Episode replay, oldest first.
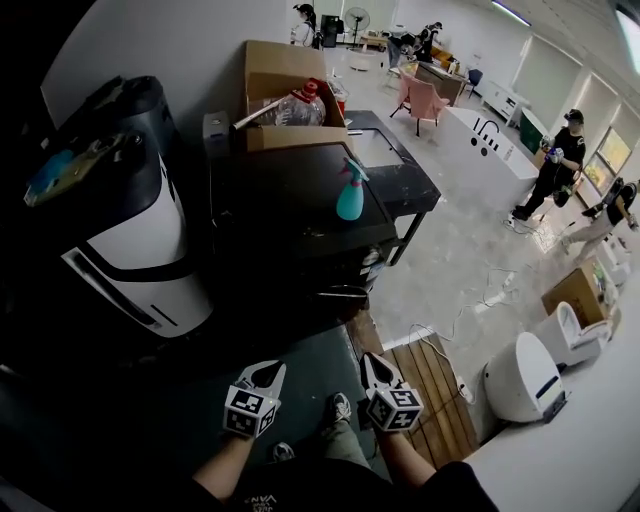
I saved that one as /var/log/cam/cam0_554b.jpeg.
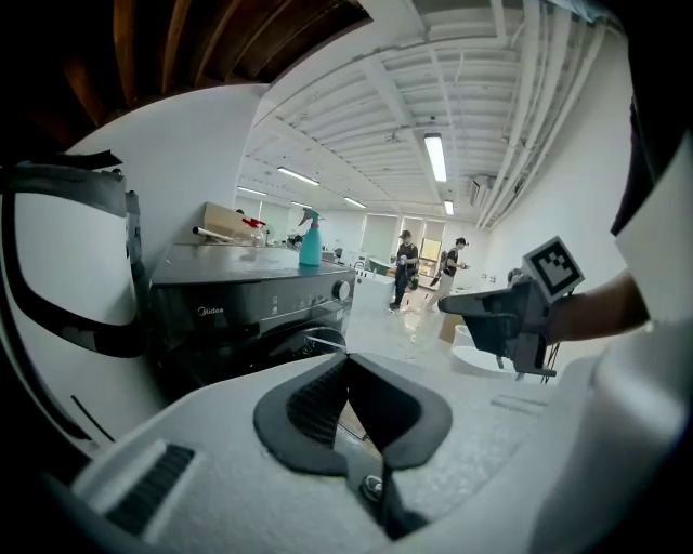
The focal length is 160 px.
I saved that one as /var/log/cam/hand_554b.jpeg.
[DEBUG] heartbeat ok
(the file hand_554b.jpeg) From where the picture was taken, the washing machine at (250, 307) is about 1 foot away.
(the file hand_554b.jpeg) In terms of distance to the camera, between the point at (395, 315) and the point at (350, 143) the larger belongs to the point at (395, 315).
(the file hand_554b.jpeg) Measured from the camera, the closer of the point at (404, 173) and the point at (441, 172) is the point at (441, 172).
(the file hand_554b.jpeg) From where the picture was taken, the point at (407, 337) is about 7 feet away.
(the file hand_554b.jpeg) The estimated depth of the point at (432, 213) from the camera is 15 feet.
